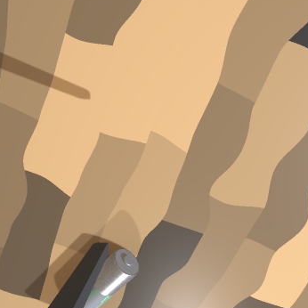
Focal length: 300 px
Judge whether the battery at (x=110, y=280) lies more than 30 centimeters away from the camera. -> No.
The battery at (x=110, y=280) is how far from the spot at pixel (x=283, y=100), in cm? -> Around 15.1 centimeters, point to point.
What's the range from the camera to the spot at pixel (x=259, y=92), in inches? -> About 6.3 inches from the camera.
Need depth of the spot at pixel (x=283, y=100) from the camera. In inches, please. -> It's about 6.3 inches away.
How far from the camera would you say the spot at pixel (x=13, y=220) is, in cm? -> About 21.3 centimeters.
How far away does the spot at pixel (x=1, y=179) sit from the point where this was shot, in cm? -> 20.4 centimeters.
